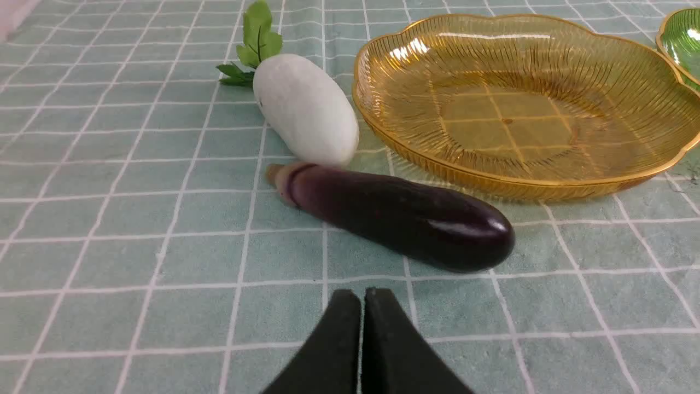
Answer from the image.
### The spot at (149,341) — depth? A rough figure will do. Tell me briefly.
242 millimeters.

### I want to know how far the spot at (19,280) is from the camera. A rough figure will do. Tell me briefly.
The depth is 268 millimeters.

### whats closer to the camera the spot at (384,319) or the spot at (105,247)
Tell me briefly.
Closer: the spot at (384,319)

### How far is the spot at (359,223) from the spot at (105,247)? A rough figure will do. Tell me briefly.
147 millimeters

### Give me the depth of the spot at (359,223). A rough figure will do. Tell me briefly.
Its depth is about 275 millimeters.

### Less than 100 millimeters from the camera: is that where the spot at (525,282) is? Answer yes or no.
No.

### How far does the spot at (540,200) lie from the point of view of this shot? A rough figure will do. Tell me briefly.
Roughly 302 millimeters.

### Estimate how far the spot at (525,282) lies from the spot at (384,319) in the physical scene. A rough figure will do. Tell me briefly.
That's roughly 194 millimeters.

